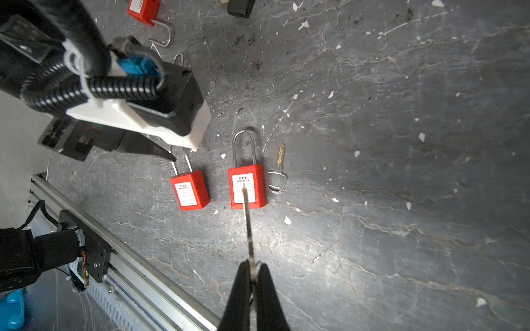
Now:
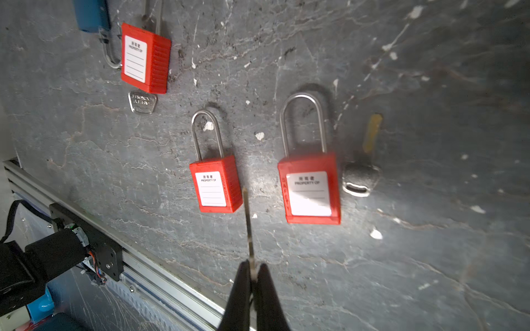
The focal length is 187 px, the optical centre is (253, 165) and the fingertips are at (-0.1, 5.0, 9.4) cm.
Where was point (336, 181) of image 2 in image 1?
[259, 180]
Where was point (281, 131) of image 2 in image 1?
[232, 151]
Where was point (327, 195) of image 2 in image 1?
[253, 188]
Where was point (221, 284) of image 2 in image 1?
[187, 276]
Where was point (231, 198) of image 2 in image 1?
[200, 199]
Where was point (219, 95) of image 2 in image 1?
[202, 130]
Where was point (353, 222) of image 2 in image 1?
[274, 213]
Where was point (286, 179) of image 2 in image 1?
[232, 179]
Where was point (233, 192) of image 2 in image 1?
[201, 195]
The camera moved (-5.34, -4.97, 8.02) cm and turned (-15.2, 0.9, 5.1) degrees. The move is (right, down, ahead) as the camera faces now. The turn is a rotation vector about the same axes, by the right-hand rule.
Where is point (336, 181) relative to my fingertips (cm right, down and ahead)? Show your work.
Match in image 1: (259, 180)
Lens distortion: small
With the camera's turn undone = (259, 180) rotated by (15.2, -0.9, -5.1) degrees = (255, 130)
Parallax in x = 255 − 336 = -81 px
Pixels from centre = 255 − 253 = 2 px
Depth = (focal length × move right − pixels from centre × move ahead) ÷ parallax = (187 × (-5.34) − 2 × 8.02) ÷ (-81) = (-998.58 − 16.04) ÷ (-81) = -1014.62 ÷ (-81) = 12.5 cm
Right of the camera = (x − centre x) × depth ÷ focal length = (336 − 253) × 12.5 ÷ 187 = 5.5 cm
Down from the camera = (y − centre y) × depth ÷ focal length = (181 − 165) × 12.5 ÷ 187 = 1.1 cm
Offset = (right, down, depth) − fingertips = (5.5, 1.1, 12.5) − (-0.1, 5.0, 9.4) = (5.6, -3.9, 3.1) cm
Between the fingers? no
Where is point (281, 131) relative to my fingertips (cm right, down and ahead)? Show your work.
Match in image 1: (232, 151)
Lens distortion: small
With the camera's turn undone = (232, 151) rotated by (15.2, -0.9, -5.1) degrees = (224, 101)
Parallax in x = 224 − 281 = -57 px
Pixels from centre = 224 − 253 = -29 px
Depth = (focal length × move right − pixels from centre × move ahead) ÷ parallax = (187 × (-5.34) − (-29) × 8.02) ÷ (-57) = (-998.58 − (-232.58)) ÷ (-57) = -766 ÷ (-57) = 13.4 cm
Right of the camera = (x − centre x) × depth ÷ focal length = (281 − 253) × 13.4 ÷ 187 = 2.0 cm
Down from the camera = (y − centre y) × depth ÷ focal length = (131 − 165) × 13.4 ÷ 187 = -2.4 cm
Offset = (right, down, depth) − fingertips = (2.0, -2.4, 13.4) − (-0.1, 5.0, 9.4) = (2.1, -7.4, 4.0) cm
Between the fingers? no
